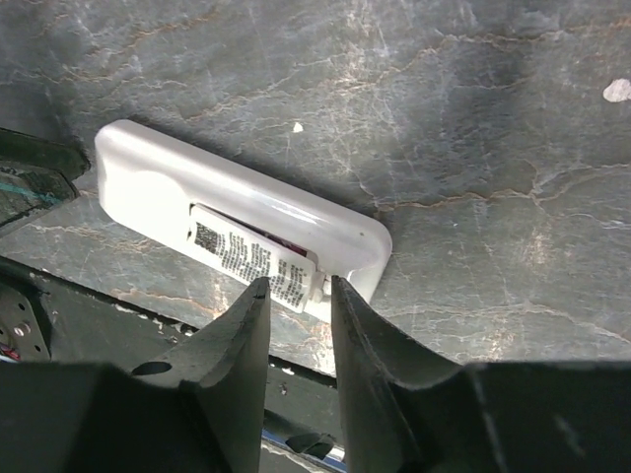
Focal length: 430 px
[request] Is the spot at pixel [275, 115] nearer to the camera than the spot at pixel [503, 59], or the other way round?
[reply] spot at pixel [503, 59]
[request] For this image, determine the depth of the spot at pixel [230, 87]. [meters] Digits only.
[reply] 0.161
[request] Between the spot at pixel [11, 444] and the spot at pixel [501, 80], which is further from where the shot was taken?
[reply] spot at pixel [501, 80]
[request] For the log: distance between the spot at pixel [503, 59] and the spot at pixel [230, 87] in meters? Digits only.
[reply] 0.094
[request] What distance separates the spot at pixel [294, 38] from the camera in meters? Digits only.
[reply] 0.143
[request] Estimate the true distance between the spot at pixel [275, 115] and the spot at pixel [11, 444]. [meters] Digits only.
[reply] 0.143
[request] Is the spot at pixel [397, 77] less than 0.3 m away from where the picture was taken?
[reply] Yes
